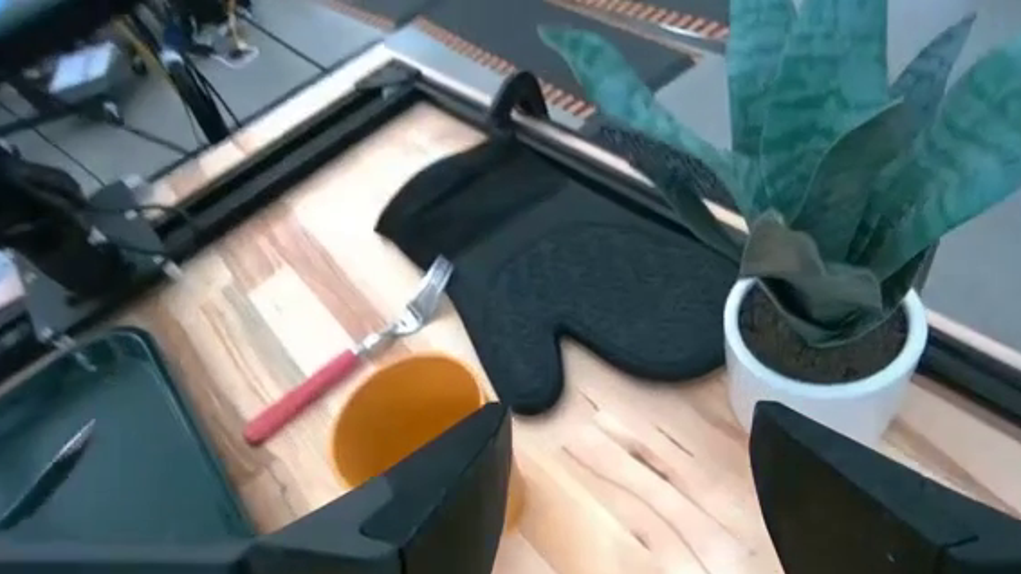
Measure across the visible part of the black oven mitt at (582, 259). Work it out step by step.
Physical span ~ 17.0 cm
Endpoints: (473, 340), (650, 209)
Apparent span = sqrt((650 - 473)**2 + (340 - 209)**2) = 220 px
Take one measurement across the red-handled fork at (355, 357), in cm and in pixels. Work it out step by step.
Physical span ~ 18.5 cm
Endpoints: (256, 443), (450, 275)
Apparent span = sqrt((450 - 256)**2 + (443 - 275)**2) = 257 px
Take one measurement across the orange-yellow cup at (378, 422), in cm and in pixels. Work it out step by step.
Physical span ~ 7.5 cm
Endpoints: (331, 454), (463, 366)
Apparent span = sqrt((463 - 331)**2 + (454 - 366)**2) = 159 px
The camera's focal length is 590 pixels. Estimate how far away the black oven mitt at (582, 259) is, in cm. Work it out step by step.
Distance = focal length * physical span / apparent span = 590 * 17.0 / 220 = 45.6 cm
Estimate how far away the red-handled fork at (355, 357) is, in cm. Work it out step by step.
Distance = focal length * physical span / apparent span = 590 * 18.5 / 257 = 42.5 cm
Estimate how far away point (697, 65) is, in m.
2.081
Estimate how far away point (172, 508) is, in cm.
40.0
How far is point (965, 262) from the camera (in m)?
1.403
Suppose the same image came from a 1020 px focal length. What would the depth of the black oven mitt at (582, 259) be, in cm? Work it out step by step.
Distance = focal length * physical span / apparent span = 1020 * 17.0 / 220 = 78.8 cm
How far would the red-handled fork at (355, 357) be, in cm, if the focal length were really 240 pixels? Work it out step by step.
Distance = focal length * physical span / apparent span = 240 * 18.5 / 257 = 17.3 cm
